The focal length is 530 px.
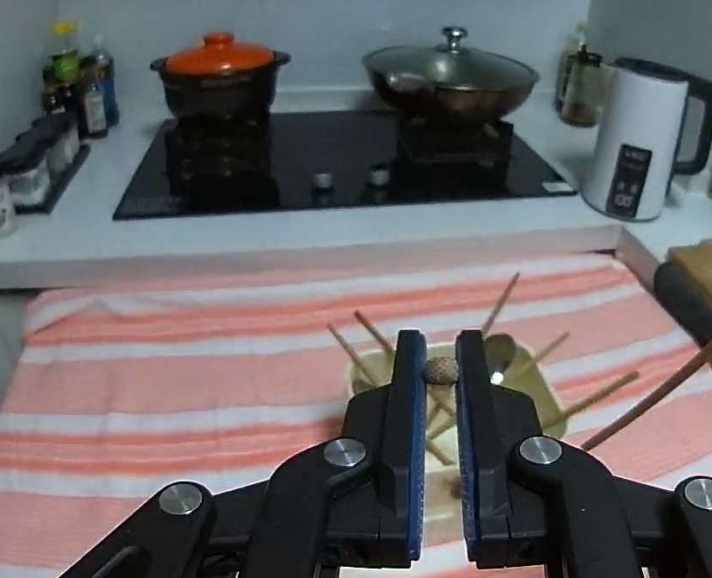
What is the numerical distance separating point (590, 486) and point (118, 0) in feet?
4.063

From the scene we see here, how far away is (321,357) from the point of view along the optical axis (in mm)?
618

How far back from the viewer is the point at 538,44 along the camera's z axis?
3.755 ft

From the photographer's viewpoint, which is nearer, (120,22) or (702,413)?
(702,413)

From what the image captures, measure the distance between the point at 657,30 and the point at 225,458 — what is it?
3.521ft

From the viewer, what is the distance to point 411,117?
3.003ft

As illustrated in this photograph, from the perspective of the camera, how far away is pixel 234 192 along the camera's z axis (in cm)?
81.7

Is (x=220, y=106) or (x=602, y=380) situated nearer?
(x=602, y=380)

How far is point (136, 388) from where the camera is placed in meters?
0.566

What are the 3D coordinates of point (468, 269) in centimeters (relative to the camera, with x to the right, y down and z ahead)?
(15.9, -2.7, 74.3)

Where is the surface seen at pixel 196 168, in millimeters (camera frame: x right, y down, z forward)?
(-273, -195, 859)

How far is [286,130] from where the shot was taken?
1.027 meters

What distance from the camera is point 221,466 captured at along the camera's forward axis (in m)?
0.495

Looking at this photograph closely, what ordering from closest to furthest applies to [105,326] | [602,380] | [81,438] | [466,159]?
1. [81,438]
2. [602,380]
3. [105,326]
4. [466,159]

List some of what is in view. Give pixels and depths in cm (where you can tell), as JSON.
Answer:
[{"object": "white kettle", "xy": [647, 141], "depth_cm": 68.6}, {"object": "wooden chopstick", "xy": [440, 371]}, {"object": "cream utensil holder", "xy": [552, 408]}, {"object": "hob", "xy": [337, 167]}, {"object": "striped tablecloth", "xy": [165, 382], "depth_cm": 57.7}, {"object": "wok", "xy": [451, 81], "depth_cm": 81.4}]

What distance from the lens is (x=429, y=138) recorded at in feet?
3.034

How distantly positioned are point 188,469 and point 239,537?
0.463 meters
